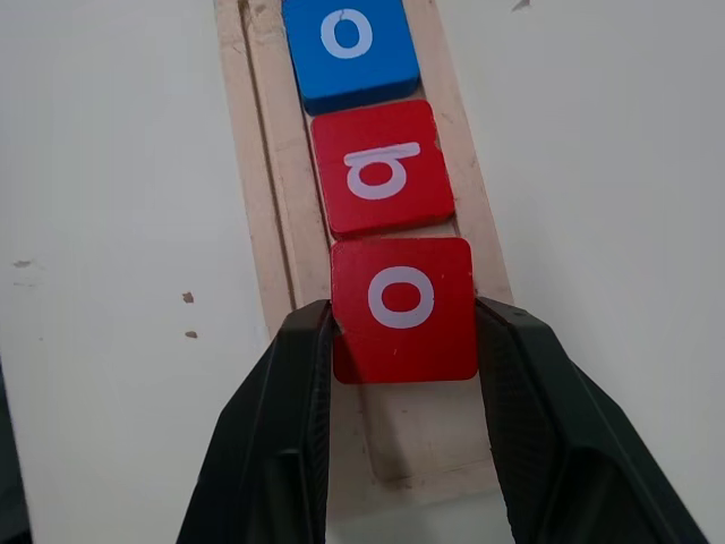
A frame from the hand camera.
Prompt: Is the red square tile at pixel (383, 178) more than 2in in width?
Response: no

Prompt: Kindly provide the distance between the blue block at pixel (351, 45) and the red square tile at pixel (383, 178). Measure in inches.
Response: 1.5in

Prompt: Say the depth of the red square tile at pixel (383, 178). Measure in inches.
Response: 4.7in

